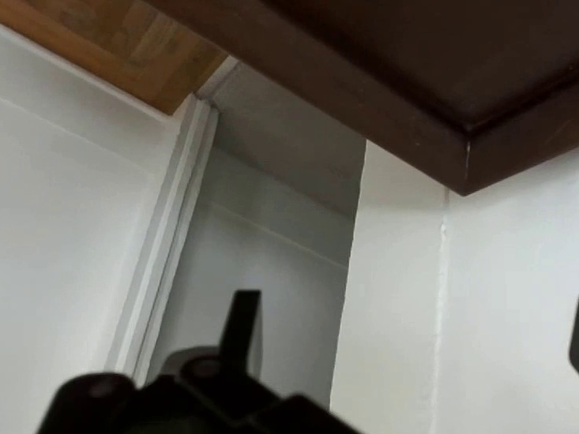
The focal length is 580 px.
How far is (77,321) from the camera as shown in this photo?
1.289 m

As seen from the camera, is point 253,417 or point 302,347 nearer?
point 253,417

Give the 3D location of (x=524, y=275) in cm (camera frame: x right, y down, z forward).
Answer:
(16.8, 4.2, 41.0)

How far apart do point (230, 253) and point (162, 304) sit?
1.138ft

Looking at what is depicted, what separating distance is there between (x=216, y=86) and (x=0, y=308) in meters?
0.758

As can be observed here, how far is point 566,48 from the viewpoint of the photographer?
0.336 metres

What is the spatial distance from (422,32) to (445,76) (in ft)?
0.128

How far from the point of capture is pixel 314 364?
5.718 ft

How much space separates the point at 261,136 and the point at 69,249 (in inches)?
25.47

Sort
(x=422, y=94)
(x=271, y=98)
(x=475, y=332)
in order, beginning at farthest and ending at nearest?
(x=271, y=98) > (x=475, y=332) > (x=422, y=94)

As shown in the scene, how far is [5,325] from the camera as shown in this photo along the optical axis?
1.192 metres

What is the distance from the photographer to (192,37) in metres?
1.415

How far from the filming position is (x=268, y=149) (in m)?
1.786

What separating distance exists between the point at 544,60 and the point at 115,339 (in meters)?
1.161

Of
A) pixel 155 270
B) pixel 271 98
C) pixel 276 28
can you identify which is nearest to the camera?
pixel 276 28

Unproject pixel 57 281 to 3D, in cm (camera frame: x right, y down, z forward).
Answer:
(-51.7, 14.5, 130.4)

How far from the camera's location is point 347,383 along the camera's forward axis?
0.523 m

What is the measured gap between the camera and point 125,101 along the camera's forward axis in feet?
5.391

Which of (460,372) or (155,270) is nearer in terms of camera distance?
(460,372)

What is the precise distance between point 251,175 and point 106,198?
53.2 centimetres

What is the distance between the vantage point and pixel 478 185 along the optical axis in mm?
416

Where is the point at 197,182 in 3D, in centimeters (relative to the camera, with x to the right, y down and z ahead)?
(-25.2, -9.4, 161.6)
